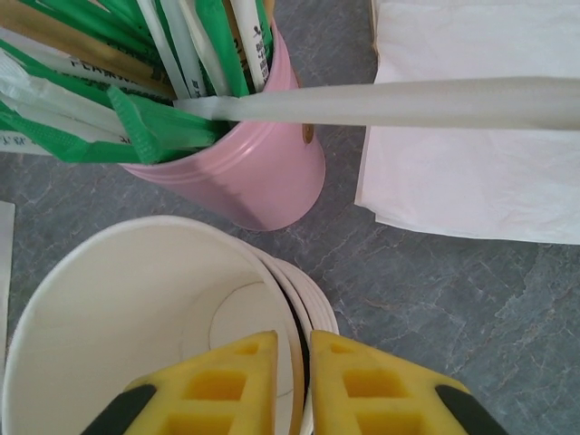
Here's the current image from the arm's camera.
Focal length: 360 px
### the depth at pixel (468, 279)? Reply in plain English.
The estimated depth of pixel (468, 279) from the camera is 25.9 cm.

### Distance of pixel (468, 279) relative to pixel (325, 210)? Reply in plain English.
Pixel (325, 210) and pixel (468, 279) are 11.9 cm apart.

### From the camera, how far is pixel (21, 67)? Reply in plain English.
From where the picture was taken, pixel (21, 67) is about 10.6 cm away.

